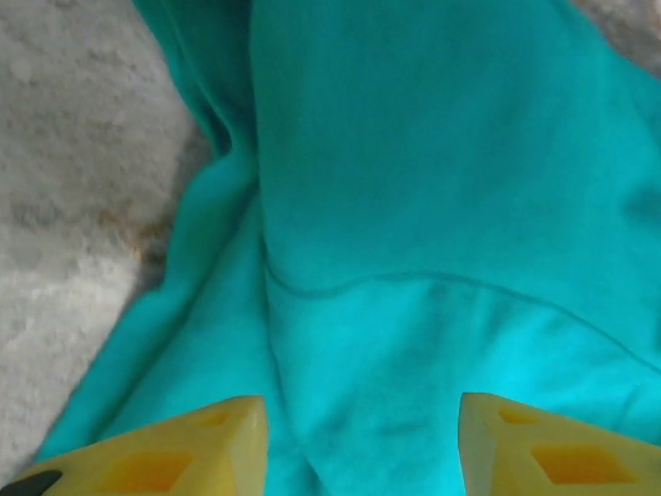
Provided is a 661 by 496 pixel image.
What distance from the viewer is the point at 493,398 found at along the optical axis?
85 millimetres

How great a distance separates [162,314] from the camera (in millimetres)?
111

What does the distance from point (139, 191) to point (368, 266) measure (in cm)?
4.7

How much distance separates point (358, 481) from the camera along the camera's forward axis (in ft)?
0.44

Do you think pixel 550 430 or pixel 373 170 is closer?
pixel 550 430

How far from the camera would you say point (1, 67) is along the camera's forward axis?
2.96 inches

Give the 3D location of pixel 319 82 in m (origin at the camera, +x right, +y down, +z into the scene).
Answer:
(-0.002, -0.029, 0.085)

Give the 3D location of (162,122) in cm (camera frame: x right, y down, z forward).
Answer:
(-3.1, -2.3, 9.0)

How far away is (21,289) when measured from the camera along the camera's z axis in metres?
0.10

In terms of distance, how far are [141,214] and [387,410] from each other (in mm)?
76

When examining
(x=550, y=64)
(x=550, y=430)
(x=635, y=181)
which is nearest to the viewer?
(x=550, y=430)

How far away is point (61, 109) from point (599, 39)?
107 mm

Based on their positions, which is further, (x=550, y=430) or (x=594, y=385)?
(x=594, y=385)

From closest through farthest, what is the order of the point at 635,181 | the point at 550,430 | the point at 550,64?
the point at 550,430
the point at 550,64
the point at 635,181

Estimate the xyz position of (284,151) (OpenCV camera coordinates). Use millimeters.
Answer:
(-8, -18, 90)

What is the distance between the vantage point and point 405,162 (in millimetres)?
93

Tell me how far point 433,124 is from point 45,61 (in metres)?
0.07

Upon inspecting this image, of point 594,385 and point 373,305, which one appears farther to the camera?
point 594,385

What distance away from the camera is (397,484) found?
0.444ft

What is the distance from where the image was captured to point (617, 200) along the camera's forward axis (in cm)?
11.1

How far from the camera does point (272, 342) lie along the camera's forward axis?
0.376 feet

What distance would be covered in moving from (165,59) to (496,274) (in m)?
0.08

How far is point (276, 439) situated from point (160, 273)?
0.06 metres
